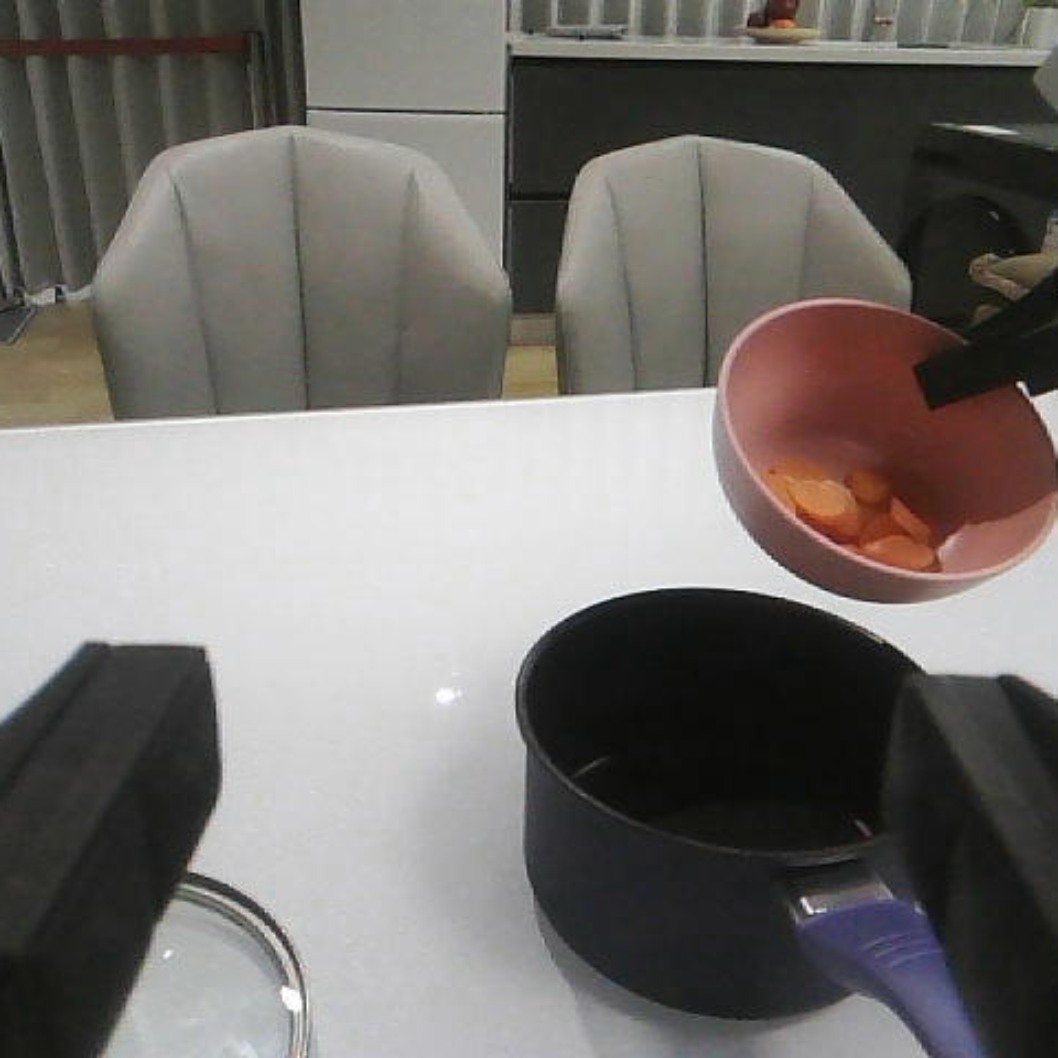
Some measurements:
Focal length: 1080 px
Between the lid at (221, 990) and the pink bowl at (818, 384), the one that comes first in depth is the lid.
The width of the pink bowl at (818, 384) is 13.2 centimeters.
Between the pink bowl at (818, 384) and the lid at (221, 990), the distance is 32.9 centimeters.
